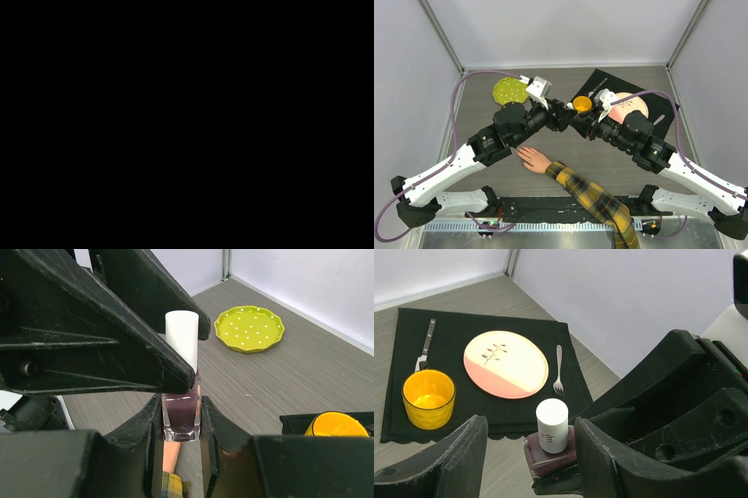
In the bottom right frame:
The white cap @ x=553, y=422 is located 3.0 centimetres from the end effector's fingertips.
